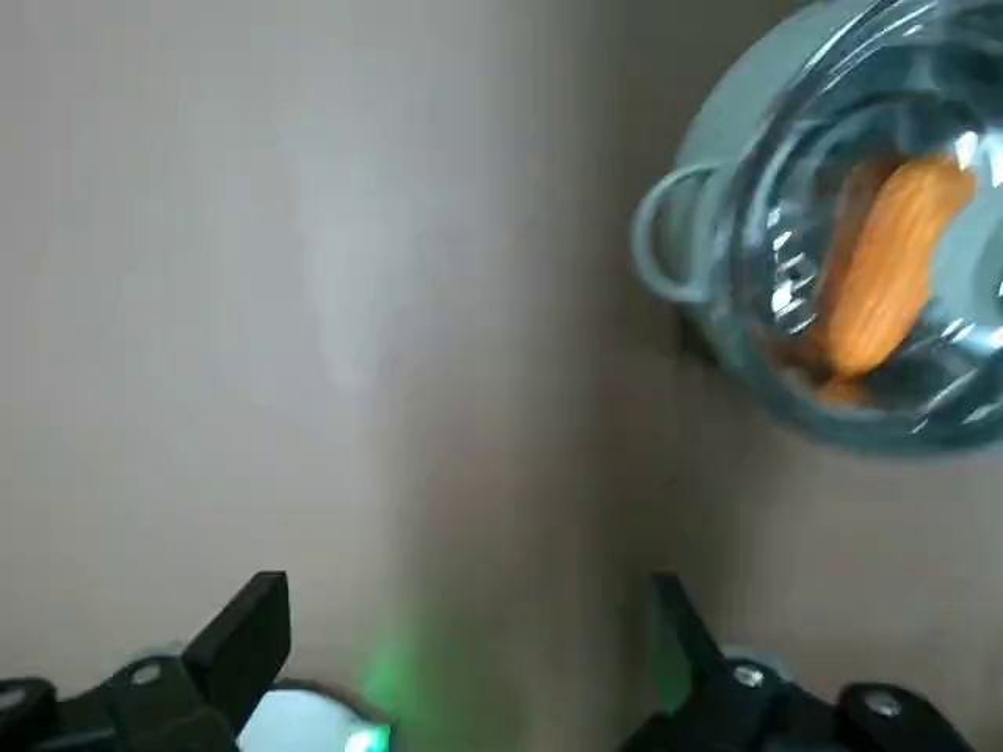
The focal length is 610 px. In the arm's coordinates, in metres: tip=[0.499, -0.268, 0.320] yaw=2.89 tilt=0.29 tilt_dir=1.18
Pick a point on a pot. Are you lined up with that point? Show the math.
Pot: pixel (771, 196)
Spot straight below the gripper: (518, 279)
Offset right in the image ≈ 0.131 m
Offset up in the image ≈ 0.074 m
Image right, in the arm's axes = (cos(yaw), sin(yaw)) = (cos(2.89), sin(2.89)) = (-0.969, 0.249)
Image up, in the arm's axes = (-sin(yaw), cos(yaw)) = (-0.249, -0.969)
Move = offset right * image right + offset up * image up = 0.131 * (-0.969, 0.249) + 0.074 * (-0.249, -0.969) = (-0.145, -0.039) m
Target = tip + move = (0.499, -0.268) + (-0.145, -0.039) = (0.354, -0.307) m
Distance to move = sqrt((-0.145)^2 + (-0.039)^2) = 0.150 m
Lined up (within 0.02 m)? 0.150 >= 0.02, so no
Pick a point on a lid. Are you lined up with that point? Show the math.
Lid: pixel (900, 93)
Spot straight below the gripper: (518, 279)
Offset right in the image ≈ 0.222 m
Offset up in the image ≈ 0.122 m
Image right, in the arm's axes = (cos(yaw), sin(yaw)) = (cos(2.89), sin(2.89)) = (-0.969, 0.249)
Image up, in the arm's axes = (-sin(yaw), cos(yaw)) = (-0.249, -0.969)
Move = offset right * image right + offset up * image up = 0.222 * (-0.969, 0.249) + 0.122 * (-0.249, -0.969) = (-0.245, -0.063) m
Target = tip + move = (0.499, -0.268) + (-0.245, -0.063) = (0.254, -0.331) m
Distance to move = sqrt((-0.245)^2 + (-0.063)^2) = 0.253 m
Lined up (within 0.02 m)? 0.253 >= 0.02, so no
